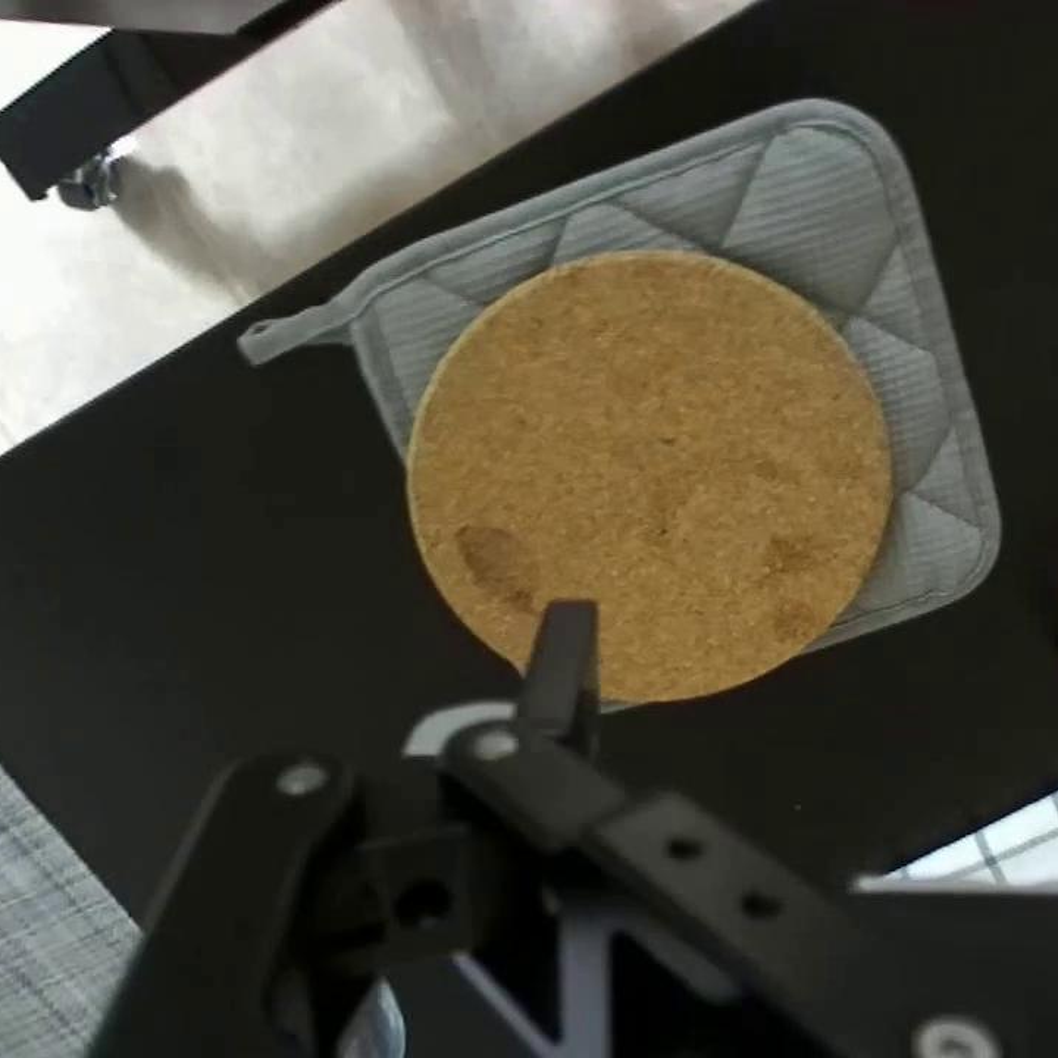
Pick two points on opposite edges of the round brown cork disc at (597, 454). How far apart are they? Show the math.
Actual size ≈ 18.0 cm
Edges: (424, 394), (875, 551)
Size in the image = √((875 − 424)² + (551 − 394)²) = 478 px
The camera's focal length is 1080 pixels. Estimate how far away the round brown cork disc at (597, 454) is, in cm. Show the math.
Depth = focal length × actual size / size in the image = 1080 × 18.0 / 478 = 40.7 cm
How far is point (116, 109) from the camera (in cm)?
98.0
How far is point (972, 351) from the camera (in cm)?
40.4
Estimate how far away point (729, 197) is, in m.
0.37
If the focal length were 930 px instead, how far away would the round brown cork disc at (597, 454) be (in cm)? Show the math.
Depth = focal length × actual size / size in the image = 930 × 18.0 / 478 = 35.0 cm
